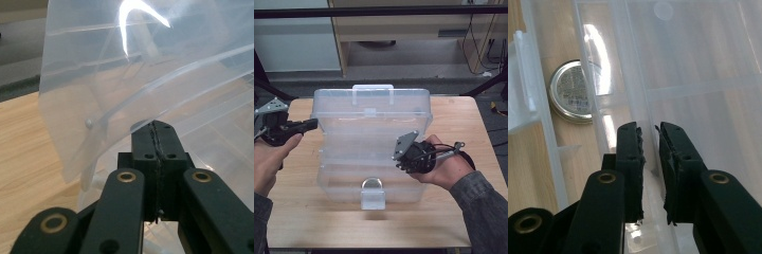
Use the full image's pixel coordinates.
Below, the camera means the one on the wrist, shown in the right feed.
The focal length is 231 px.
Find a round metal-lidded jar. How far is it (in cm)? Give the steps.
Pixel: (569, 99)
Opposite edges: (562, 64), (573, 122)
Size in pixels = √((573 − 562)² + (122 − 64)²) = 59 px
Physical size ≈ 6.4 cm
Depth = focal length × physical size ÷ size in pixels = 231 × 6.4 ÷ 59 = 25.1 cm
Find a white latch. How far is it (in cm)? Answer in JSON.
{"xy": [511, 90], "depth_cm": 19.0}
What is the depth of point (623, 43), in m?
0.167
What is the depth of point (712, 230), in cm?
6.6
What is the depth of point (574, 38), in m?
0.282
